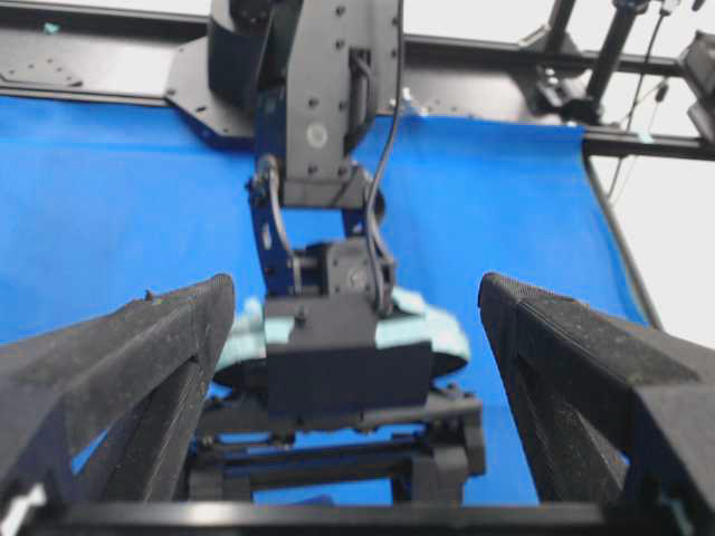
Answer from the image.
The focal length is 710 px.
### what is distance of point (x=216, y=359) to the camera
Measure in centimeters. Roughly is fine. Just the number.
16

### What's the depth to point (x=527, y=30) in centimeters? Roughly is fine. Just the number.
84

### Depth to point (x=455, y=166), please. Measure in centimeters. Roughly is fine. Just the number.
65

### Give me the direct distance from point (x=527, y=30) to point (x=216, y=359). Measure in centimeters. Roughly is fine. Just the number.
78

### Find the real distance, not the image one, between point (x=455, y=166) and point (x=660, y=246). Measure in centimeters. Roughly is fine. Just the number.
19

